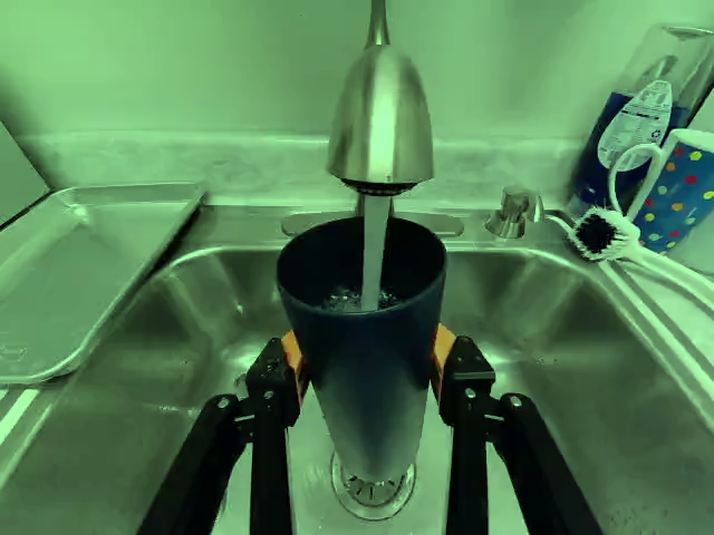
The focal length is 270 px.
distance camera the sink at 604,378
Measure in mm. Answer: Looking through the camera, the sink at 604,378 is about 306 mm away.
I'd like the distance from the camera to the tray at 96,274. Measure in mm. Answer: The distance between the lens and the tray at 96,274 is 294 mm.
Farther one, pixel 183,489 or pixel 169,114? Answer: Of the two, pixel 183,489 and pixel 169,114, the farther is pixel 169,114.
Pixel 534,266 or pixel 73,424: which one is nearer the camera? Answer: Of pixel 534,266 and pixel 73,424, the shallower in depth is pixel 73,424.
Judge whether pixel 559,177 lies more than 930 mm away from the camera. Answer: No
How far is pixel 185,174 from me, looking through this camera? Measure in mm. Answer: The distance from the camera to pixel 185,174 is 406 mm.
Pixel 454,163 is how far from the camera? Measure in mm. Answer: The distance between the lens and pixel 454,163 is 410 mm.
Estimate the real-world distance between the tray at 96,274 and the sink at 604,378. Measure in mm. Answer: The sink at 604,378 lies at a distance from the tray at 96,274 of about 594 mm.
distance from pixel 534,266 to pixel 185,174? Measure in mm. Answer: Straight-line distance, pixel 534,266 to pixel 185,174: 531 mm.
